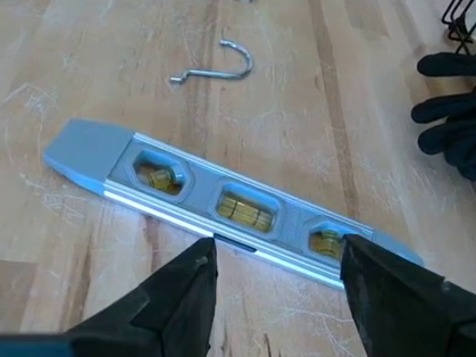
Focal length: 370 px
(1) How far sideways must you move the gripper to be aligned with the silver level at pixel (234, 205) (meters)? Tell me briefly.
Solution: Something like 0.016 m left.
(2) What forward distance along the gripper's axis separates the fingertips from the silver level at pixel (234, 205) (meters)? Tell me briefly.
Solution: 0.100 m along the approach axis.
